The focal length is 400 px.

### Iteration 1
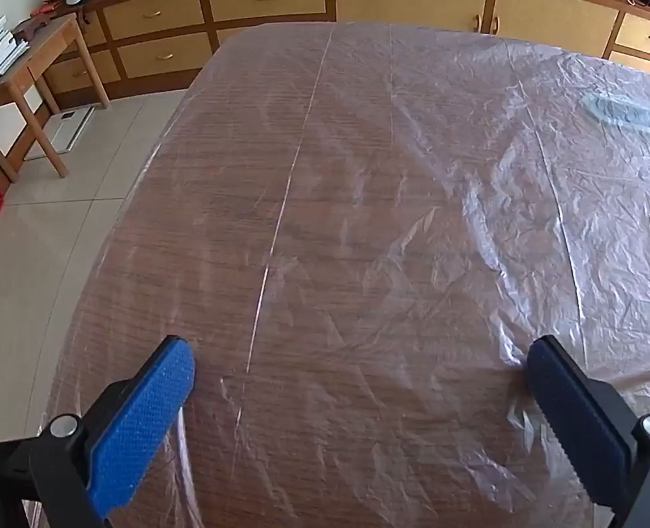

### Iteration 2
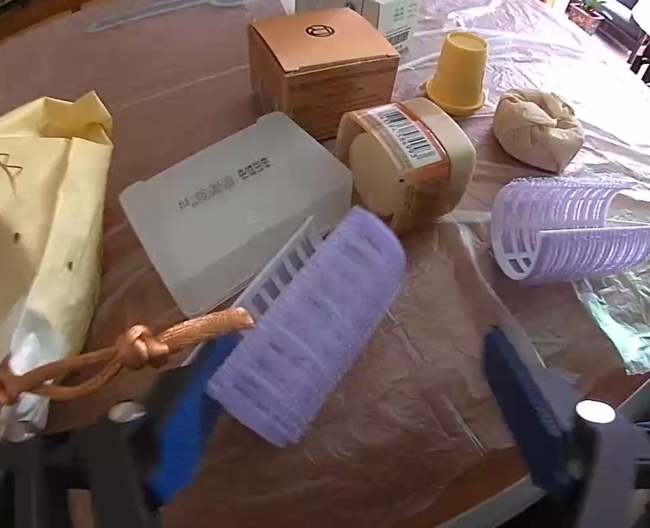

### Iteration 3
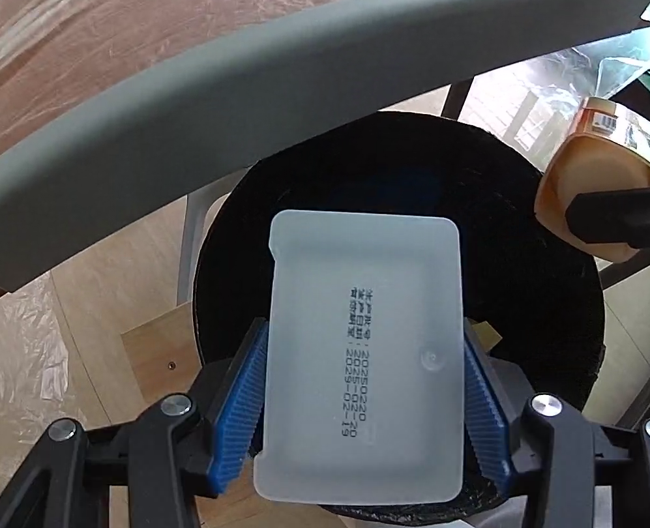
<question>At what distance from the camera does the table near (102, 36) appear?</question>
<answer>Roughly 0.11 meters from the viewpoint.</answer>
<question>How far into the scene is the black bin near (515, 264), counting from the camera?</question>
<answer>It's 0.24 meters away.</answer>
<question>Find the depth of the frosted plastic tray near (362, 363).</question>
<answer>About 0.10 meters from the camera.</answer>
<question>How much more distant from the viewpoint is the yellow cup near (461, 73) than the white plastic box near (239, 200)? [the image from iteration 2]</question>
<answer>The yellow cup near (461, 73) is farther by 0.05 meters.</answer>
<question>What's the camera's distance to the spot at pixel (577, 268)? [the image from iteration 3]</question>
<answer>I'd say 0.21 meters.</answer>
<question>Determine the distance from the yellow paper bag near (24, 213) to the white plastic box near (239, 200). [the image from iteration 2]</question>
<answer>Straight line: 0.07 meters.</answer>
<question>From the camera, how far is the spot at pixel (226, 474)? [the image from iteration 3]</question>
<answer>Its depth is about 0.07 meters.</answer>
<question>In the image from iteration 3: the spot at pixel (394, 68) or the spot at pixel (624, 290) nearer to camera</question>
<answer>Going with the spot at pixel (394, 68).</answer>
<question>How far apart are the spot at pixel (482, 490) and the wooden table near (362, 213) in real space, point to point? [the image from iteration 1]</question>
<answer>About 0.09 meters, straight-line.</answer>
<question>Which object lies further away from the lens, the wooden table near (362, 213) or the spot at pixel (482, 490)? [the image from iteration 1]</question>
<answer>Farther: the wooden table near (362, 213)</answer>
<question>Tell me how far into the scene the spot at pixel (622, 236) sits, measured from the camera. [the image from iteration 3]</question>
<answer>Approximately 0.10 meters.</answer>
